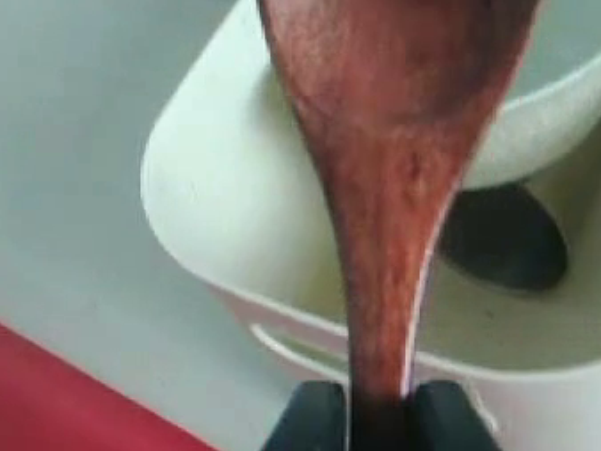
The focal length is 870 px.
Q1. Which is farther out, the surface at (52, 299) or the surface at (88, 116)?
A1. The surface at (88, 116)

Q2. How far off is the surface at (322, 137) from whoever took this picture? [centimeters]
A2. 10.1 cm

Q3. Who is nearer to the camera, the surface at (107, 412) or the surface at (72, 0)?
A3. The surface at (107, 412)

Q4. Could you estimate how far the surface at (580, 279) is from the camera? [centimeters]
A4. 36.2 cm

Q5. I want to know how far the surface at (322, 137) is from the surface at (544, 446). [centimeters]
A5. 17.4 cm

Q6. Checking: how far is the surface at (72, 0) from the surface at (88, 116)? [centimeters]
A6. 11.1 cm

